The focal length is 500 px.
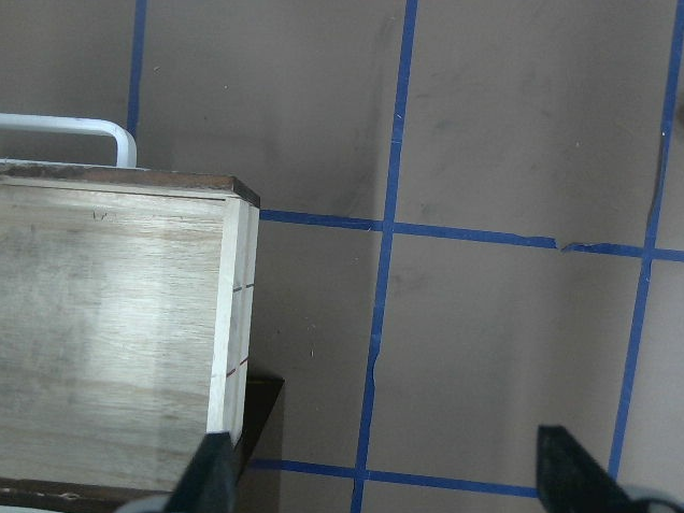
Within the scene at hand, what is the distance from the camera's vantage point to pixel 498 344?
456mm

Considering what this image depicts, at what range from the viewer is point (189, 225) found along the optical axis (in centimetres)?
33.6

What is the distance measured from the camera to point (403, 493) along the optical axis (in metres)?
0.470

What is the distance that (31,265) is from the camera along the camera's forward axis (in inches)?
13.55

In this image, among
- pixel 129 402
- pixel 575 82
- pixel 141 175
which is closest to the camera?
pixel 141 175

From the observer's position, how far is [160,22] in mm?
443

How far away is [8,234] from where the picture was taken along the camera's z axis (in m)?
0.345

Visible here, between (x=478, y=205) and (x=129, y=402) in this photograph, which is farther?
(x=478, y=205)

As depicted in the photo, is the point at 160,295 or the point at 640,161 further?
the point at 640,161

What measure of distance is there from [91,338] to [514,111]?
15.14 inches

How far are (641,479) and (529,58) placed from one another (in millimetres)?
399

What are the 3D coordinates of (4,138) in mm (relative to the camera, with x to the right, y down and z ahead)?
(-309, -108, 456)

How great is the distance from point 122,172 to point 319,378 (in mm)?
265

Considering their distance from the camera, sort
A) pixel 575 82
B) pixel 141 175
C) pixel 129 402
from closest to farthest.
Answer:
pixel 141 175, pixel 129 402, pixel 575 82

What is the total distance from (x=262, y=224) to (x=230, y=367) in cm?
17.8

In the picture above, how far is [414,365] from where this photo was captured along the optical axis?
46.0 cm

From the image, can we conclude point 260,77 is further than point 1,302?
Yes

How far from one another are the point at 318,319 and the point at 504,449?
0.211 meters

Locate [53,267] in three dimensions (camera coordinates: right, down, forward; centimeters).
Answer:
(-19.9, 0.7, 34.4)

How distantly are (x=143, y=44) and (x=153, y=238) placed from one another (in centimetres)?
21.0

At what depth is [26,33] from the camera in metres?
0.448

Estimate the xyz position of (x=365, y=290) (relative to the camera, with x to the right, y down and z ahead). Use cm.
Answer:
(2.1, 3.1, 45.6)

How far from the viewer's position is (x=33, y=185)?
32.8 centimetres
